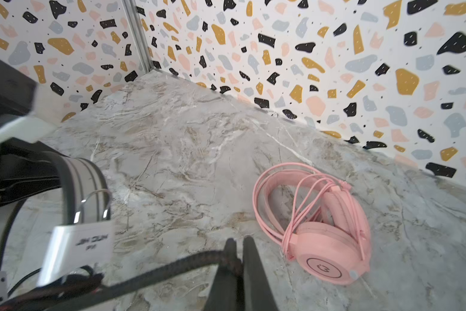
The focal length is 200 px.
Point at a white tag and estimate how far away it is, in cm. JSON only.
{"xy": [81, 243], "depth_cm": 15.4}
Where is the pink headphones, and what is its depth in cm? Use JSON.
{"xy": [331, 248], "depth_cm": 29.3}
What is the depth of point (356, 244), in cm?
30.1
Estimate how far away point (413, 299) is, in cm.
33.1
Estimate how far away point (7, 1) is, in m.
0.497
